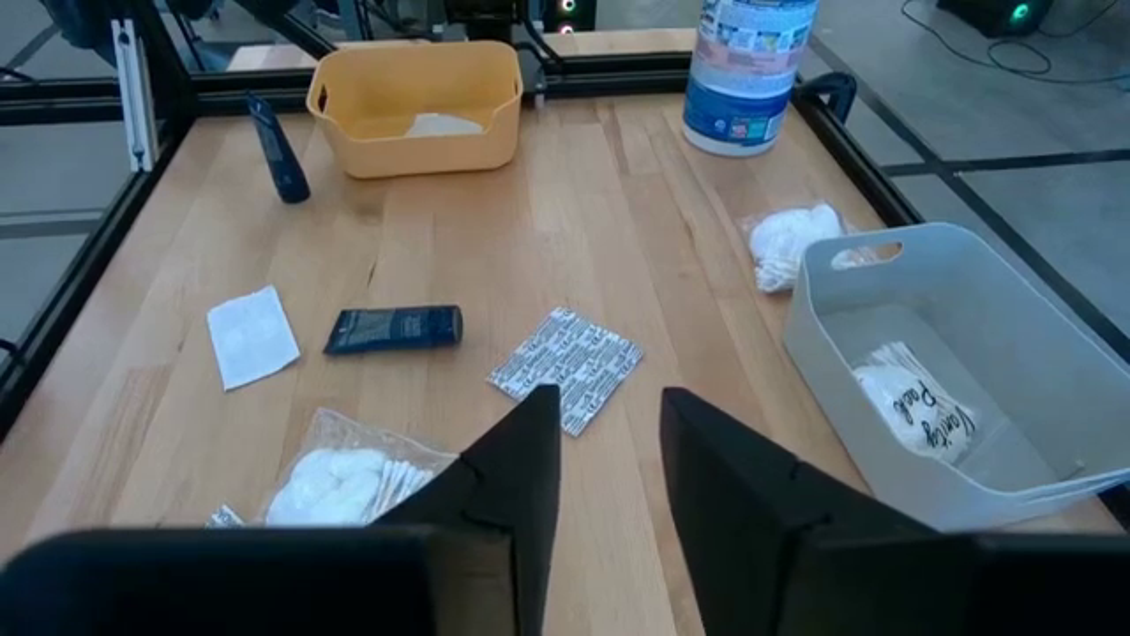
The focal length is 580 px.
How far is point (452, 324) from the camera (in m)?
0.425
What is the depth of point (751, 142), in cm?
60.3
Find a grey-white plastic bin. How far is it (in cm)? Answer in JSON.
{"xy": [998, 301], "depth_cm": 39.7}
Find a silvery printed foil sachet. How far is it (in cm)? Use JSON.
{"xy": [565, 364], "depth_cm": 43.0}
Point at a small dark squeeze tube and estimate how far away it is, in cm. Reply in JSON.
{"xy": [392, 331], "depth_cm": 42.7}
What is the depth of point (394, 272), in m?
0.495
